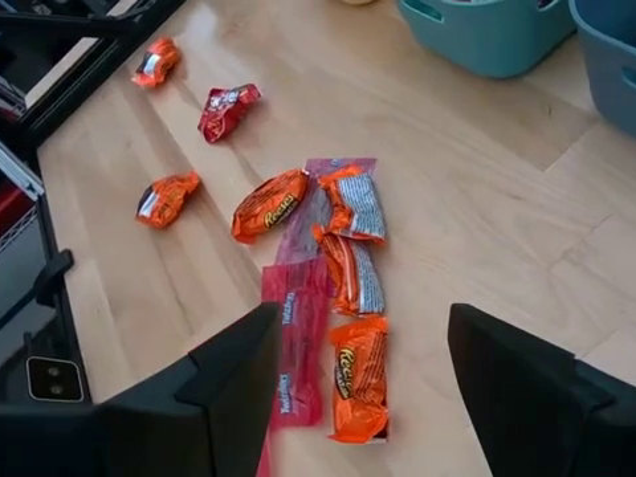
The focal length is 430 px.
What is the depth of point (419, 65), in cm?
35.4
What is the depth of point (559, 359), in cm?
7.4
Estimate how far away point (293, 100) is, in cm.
40.7
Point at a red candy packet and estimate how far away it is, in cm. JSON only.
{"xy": [228, 101], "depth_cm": 41.9}
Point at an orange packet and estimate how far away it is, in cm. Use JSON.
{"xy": [273, 200], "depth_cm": 33.8}
